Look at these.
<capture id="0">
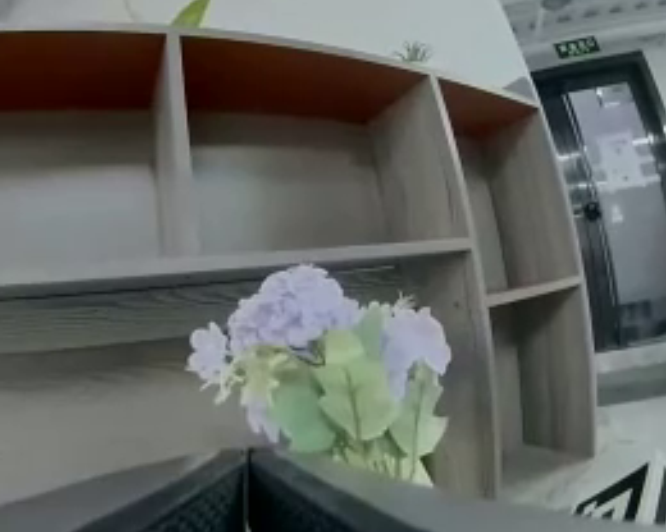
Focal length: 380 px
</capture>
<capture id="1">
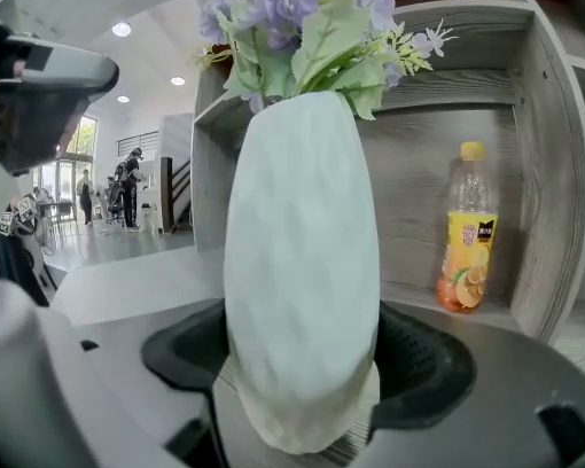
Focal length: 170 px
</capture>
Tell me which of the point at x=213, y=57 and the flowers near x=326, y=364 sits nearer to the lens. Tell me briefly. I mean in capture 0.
The flowers near x=326, y=364 is closer to the camera.
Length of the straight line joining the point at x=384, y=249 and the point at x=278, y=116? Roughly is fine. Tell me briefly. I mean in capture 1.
I get 27 cm.
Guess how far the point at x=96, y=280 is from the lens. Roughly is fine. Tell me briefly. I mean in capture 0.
Roughly 23 cm from the viewpoint.
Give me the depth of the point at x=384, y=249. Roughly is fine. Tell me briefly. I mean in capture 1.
26 cm from the camera.
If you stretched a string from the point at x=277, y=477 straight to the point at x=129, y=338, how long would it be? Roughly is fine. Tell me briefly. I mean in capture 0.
I get 31 cm.
